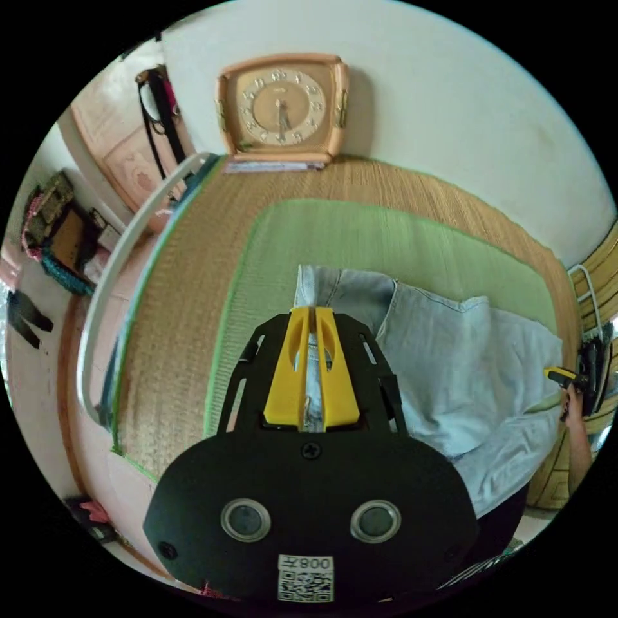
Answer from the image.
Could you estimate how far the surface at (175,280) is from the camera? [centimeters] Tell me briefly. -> Looking through the camera, the surface at (175,280) is about 39.0cm away.
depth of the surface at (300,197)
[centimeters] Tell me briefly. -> The distance between the lens and the surface at (300,197) is 47.0cm.
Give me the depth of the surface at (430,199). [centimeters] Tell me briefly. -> From where the picture was taken, the surface at (430,199) is about 48.3cm away.
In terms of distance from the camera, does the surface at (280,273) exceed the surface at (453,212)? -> no
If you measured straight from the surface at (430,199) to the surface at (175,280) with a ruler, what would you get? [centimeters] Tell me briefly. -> Taking depth into account, the surface at (430,199) and the surface at (175,280) are 85.1cm apart.
